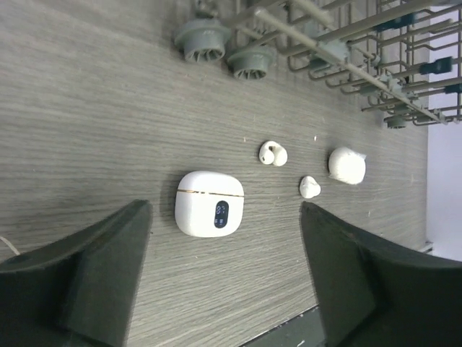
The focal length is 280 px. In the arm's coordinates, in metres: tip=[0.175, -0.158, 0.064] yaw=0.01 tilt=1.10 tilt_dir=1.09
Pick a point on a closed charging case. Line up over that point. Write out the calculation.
Closed charging case: at (209, 204)
Spot straight below the gripper: (183, 205)
Error right in the image ≈ 0.015 m
Error up in the image ≈ 0.000 m
Image right, in the arm's axes = (cos(yaw), sin(yaw)) = (cos(0.01), sin(0.01)) = (1.000, 0.010)
Image up, in the arm's axes = (-sin(yaw), cos(yaw)) = (-0.010, 1.000)
Move = error right × image right + error up × image up = 0.015 × (1.000, 0.010) + 0.000 × (-0.010, 1.000) = (0.015, 0.000) m
New position = tip + move = (0.175, -0.158) + (0.015, 0.000) = (0.190, -0.158) m
Length of the move = √(0.015² + 0.000²) = 0.015 m
Lined up before the move (within 0.02 m)? 0.015 < 0.02, so yes
